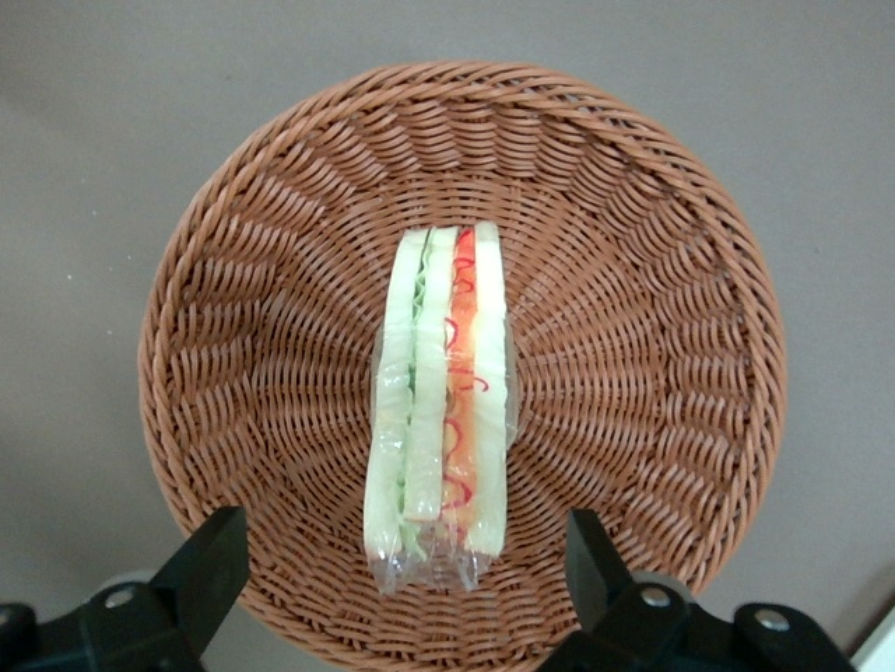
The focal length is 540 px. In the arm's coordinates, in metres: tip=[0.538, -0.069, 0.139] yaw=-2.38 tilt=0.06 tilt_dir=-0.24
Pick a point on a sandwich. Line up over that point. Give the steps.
Sandwich: at (441, 392)
Spot straight below the gripper: (415, 498)
Offset right in the image ~ 0.008 m
Offset up in the image ~ 0.030 m
Image right, in the arm's axes = (cos(yaw), sin(yaw)) = (cos(-2.38), sin(-2.38)) = (-0.724, -0.690)
Image up, in the arm's axes = (-sin(yaw), cos(yaw)) = (0.690, -0.724)
Move = offset right * image right + offset up * image up = 0.008 * (-0.724, -0.690) + 0.030 * (0.690, -0.724) = (0.015, -0.027) m
Goal = tip + move = (0.538, -0.069) + (0.015, -0.027) = (0.553, -0.096) m
Distance to move = sqrt(0.015**2 + (-0.027)**2) = 0.031 m
Lined up before the move (within 0.02 m)? 0.031 >= 0.02, so no
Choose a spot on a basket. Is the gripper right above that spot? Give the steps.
Basket: at (629, 282)
Spot straight below the gripper: (415, 498)
Offset right in the image ~ 0.100 m
Offset up in the image ~ 0.069 m
Image right, in the arm's axes = (cos(yaw), sin(yaw)) = (cos(-2.38), sin(-2.38)) = (-0.724, -0.690)
Image up, in the arm's axes = (-sin(yaw), cos(yaw)) = (0.690, -0.724)
Move = offset right * image right + offset up * image up = 0.100 * (-0.724, -0.690) + 0.069 * (0.690, -0.724) = (-0.025, -0.119) m
Goal = tip + move = (0.538, -0.069) + (-0.025, -0.119) = (0.513, -0.188) m
Distance to move = sqrt((-0.025)**2 + (-0.119)**2) = 0.122 m
Lined up (within 0.02 m)? 0.122 >= 0.02, so no
